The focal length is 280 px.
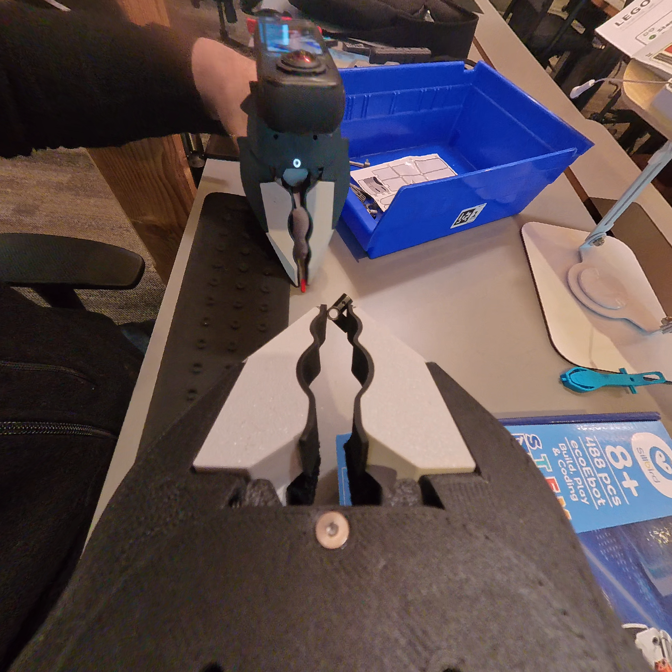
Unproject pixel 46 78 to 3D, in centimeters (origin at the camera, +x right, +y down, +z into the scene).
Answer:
(-25.6, -22.7, 24.9)

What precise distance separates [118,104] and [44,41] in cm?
5.9

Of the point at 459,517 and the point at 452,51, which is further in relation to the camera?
the point at 452,51

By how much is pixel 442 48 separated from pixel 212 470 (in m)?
0.943

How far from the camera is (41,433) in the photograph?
0.641 feet

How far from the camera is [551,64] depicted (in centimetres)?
236.8

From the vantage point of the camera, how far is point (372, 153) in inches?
17.13

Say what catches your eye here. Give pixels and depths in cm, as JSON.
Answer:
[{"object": "small black tubular connector", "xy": [338, 309], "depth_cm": 14.4}, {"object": "red peg", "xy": [302, 287], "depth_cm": 30.0}, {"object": "printed sheet", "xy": [400, 174], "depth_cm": 41.0}, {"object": "blue bin", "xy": [473, 145], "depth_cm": 44.9}, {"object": "black studded baseplate", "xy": [232, 291], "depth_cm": 26.7}, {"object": "blue box", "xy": [600, 491], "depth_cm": 17.5}]

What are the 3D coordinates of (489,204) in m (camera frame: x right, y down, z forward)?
(0.188, -0.161, 0.345)

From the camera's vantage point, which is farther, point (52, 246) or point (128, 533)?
point (52, 246)

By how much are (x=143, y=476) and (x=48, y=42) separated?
0.388 m

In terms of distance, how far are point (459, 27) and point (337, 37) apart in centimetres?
27.3

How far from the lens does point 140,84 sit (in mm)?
254

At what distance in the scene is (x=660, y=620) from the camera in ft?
0.484

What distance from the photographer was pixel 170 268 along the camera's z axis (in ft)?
2.777

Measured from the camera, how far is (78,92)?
0.256 metres

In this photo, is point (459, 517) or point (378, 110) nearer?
point (459, 517)

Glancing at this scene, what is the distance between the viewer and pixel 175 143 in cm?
56.3
